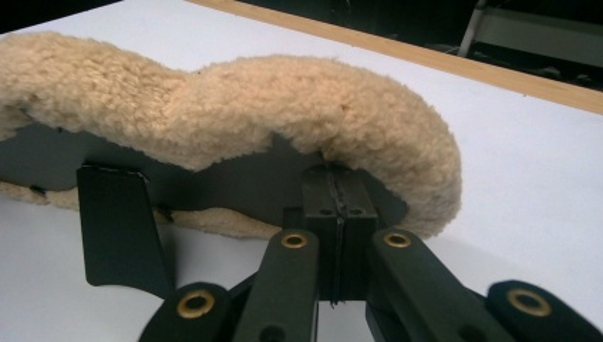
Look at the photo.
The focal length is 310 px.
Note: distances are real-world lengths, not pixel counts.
What distance separates the spot at column 78, row 148 from the spot at column 121, row 187? roughly 2.5 cm
What distance separates the spot at column 185, row 84 from the spot at column 154, row 14? roughly 41.3 cm
What distance separates the spot at column 595, row 100 from the spot at column 137, row 60? roughly 42.9 cm
Camera-wise, the spot at column 137, row 60 or the spot at column 595, row 100, which is closer? the spot at column 137, row 60
What is the depth separation between the spot at column 185, row 84 and the spot at column 78, row 148, the farther of the two? roughly 2.0 cm
